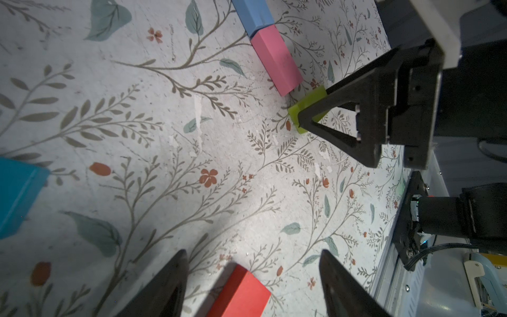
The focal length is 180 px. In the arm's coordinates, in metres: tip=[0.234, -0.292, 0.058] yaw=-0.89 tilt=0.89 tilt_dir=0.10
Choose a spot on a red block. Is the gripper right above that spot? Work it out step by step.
Red block: at (241, 293)
Going straight down, the gripper lands at: (219, 244)
Gap right in the picture ≈ 0.010 m
Gap up in the picture ≈ -0.027 m
Picture right, in the arm's axes = (cos(yaw), sin(yaw)) = (cos(-0.89), sin(-0.89)) = (0.629, -0.777)
Picture up, in the arm's axes = (-sin(yaw), cos(yaw)) = (0.777, 0.629)
Move = gap right × picture right + gap up × picture up = 0.010 × (0.629, -0.777) + (-0.027) × (0.777, 0.629) = (-0.015, -0.025) m
New position = tip + move = (0.234, -0.292) + (-0.015, -0.025) = (0.219, -0.317) m
Length of the move = √((-0.015)² + (-0.025)²) = 0.029 m
Lined up (within 0.02 m)? 0.029 ≥ 0.02, so no
